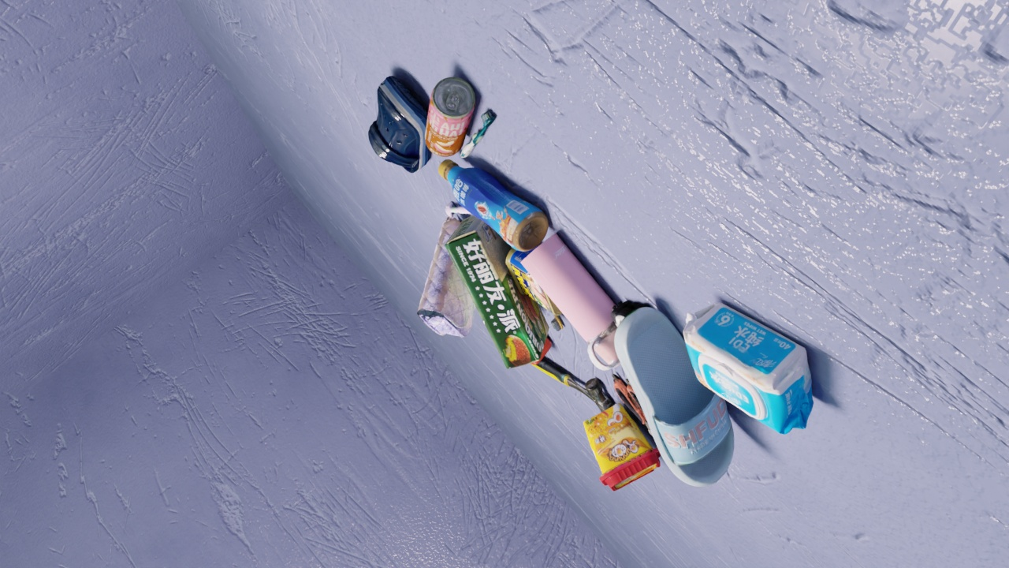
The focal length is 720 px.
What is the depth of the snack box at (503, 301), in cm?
117.5
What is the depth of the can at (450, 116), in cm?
97.6
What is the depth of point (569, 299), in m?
0.971
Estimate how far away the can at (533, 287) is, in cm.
110.8
